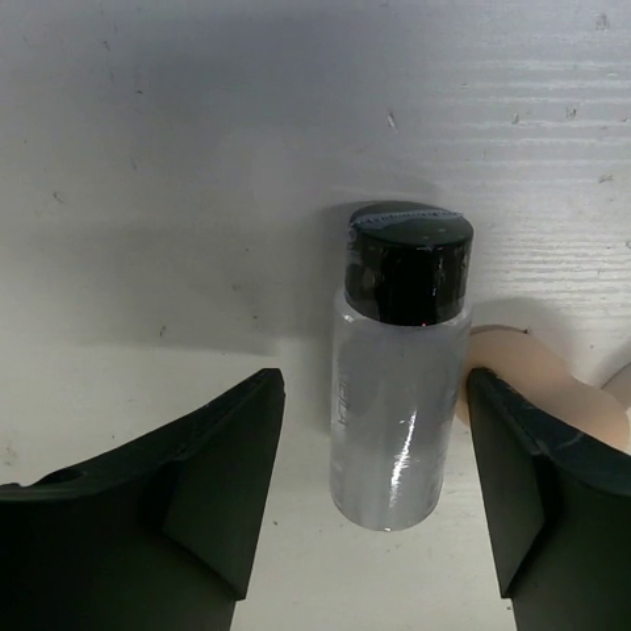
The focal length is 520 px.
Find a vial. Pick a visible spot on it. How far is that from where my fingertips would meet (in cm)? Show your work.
Where the fingertips would meet: pixel (371, 379), depth ≈ 14.9 cm
Vial: pixel (401, 305), depth ≈ 11.4 cm
Forward = object depth - fingertip depth = 11.4 - 14.9 = -3.5 cm
Right of the fingertips ≈ 0.8 cm
Down from the fingertips ≈ -2.0 cm
Total distance = √(forward² + right² + down²) = √((-3.5)² + 0.8² + (-2.0)²) = 4.1 cm
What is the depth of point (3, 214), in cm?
13.6
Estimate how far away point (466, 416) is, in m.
0.154
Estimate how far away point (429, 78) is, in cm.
11.9
